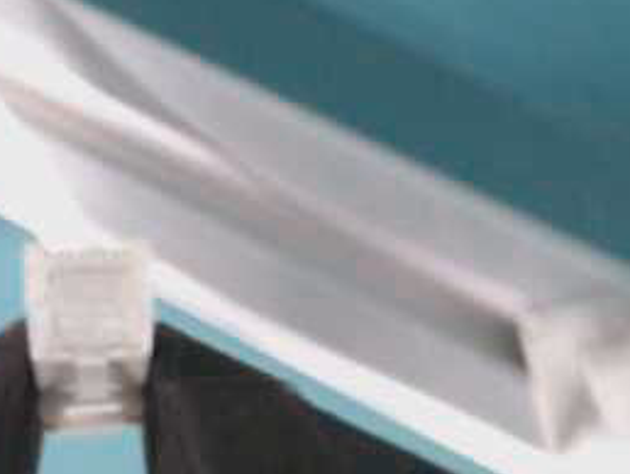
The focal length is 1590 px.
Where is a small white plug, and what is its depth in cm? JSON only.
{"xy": [86, 338], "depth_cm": 14.8}
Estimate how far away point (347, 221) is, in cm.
21.3
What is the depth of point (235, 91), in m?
0.212
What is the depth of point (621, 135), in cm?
23.8
